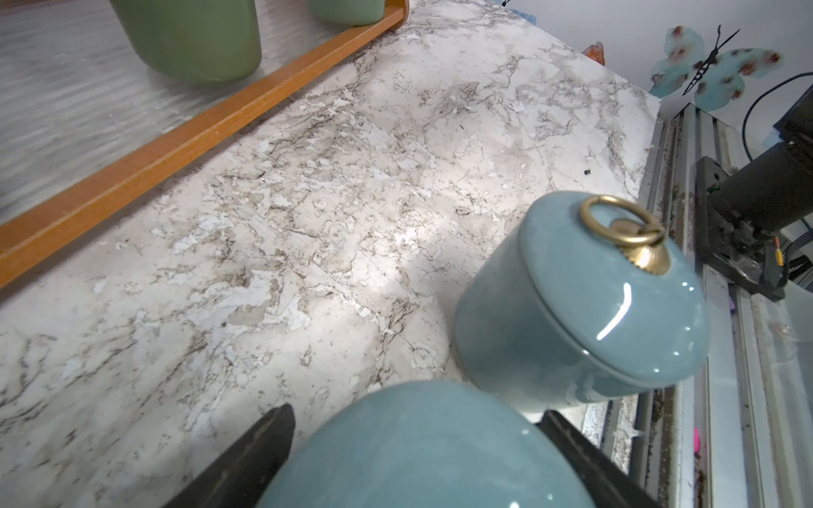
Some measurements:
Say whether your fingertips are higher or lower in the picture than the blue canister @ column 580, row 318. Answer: Lower.
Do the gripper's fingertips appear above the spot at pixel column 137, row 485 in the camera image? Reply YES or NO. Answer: YES.
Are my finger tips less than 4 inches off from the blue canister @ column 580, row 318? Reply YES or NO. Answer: YES.
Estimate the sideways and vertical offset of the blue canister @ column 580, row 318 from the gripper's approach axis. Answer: Right: 2.0 inches and up: 1.3 inches.
